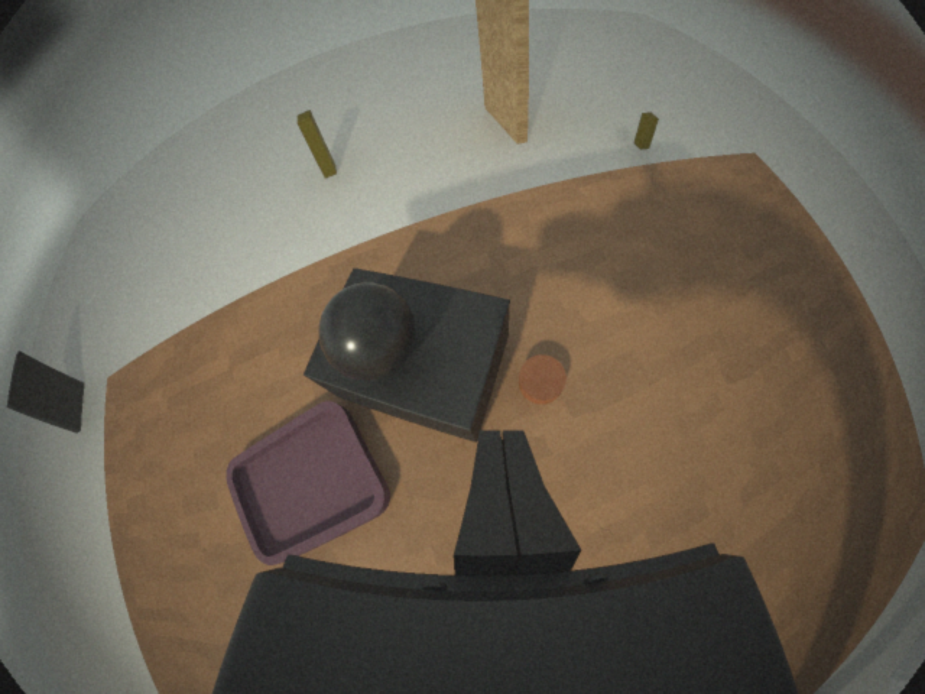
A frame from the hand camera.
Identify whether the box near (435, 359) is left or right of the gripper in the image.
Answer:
left
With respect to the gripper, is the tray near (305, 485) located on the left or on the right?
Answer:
left
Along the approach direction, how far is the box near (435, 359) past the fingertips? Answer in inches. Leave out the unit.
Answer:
3.1
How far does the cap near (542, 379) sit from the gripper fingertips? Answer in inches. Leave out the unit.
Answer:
4.6
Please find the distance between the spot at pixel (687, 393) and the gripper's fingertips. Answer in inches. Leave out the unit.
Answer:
7.3
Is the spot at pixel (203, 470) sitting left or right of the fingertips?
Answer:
left
